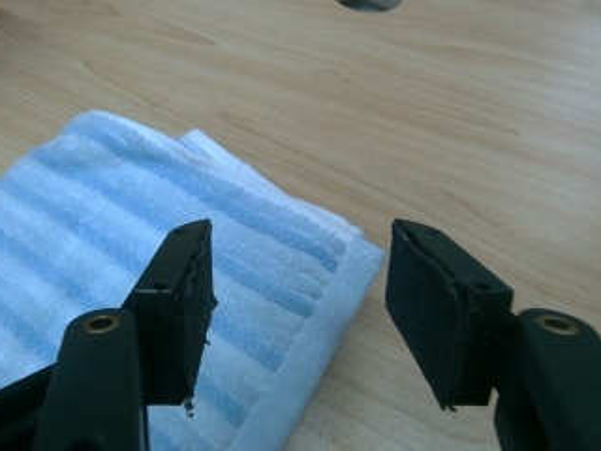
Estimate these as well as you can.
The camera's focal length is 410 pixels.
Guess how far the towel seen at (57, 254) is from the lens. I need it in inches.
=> Seen from the camera, the towel seen at (57, 254) lies at a depth of 5.3 in.
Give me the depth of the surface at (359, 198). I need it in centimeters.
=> The camera is separated from the surface at (359, 198) by 18.3 cm.
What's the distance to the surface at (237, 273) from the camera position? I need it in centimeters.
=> From the viewpoint of this photo, the surface at (237, 273) is 13.5 cm away.
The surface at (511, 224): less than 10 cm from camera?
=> No.
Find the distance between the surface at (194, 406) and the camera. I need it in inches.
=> The depth of the surface at (194, 406) is 4.4 in.
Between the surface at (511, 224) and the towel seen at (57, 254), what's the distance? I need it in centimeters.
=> The surface at (511, 224) and the towel seen at (57, 254) sit about 18.1 cm from each other.
